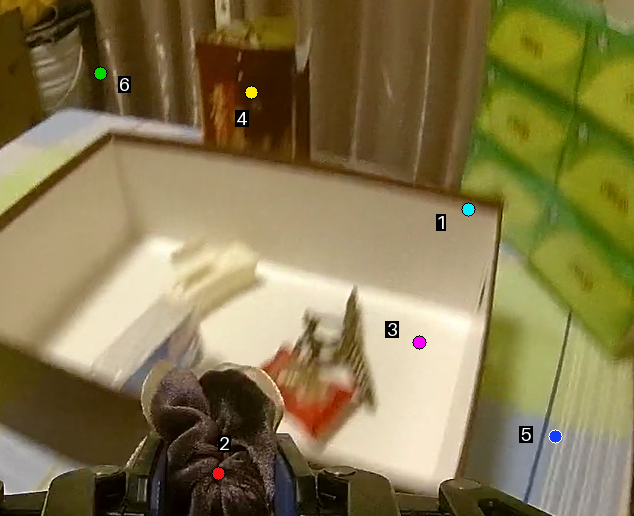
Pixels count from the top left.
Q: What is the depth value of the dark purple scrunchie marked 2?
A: The distance from the camera to the dark purple scrunchie marked 2 is 11.0 cm.
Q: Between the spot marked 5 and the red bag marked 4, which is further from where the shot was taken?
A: Between the red bag marked 4 and the spot marked 5, the one lying at greater depth is the red bag marked 4.
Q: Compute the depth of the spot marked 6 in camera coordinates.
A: As far as I can tell, the spot marked 6 is 145.6 cm from the camera.
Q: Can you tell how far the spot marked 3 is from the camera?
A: The camera sees the spot marked 3 at a depth of 41.5 cm.
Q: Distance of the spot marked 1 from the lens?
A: The image puts the spot marked 1 at a depth of 38.5 cm.
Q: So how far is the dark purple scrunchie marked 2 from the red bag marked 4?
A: The dark purple scrunchie marked 2 and the red bag marked 4 are 44.1 cm apart.
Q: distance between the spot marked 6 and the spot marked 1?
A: Measured point to point, the spot marked 6 and the spot marked 1 are 137.3 cm apart.
